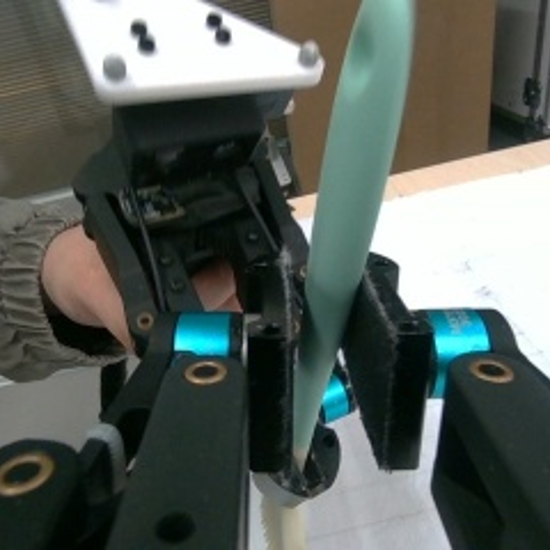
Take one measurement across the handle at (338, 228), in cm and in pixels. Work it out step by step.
Actual span: about 1.1 cm
Edge pixels: (314, 224), (372, 235)
Span in the image = sqrt((372 - 314)^2 + (235 - 224)^2) = 59 px
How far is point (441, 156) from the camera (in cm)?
190.8
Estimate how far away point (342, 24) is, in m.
1.632
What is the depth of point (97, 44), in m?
0.126
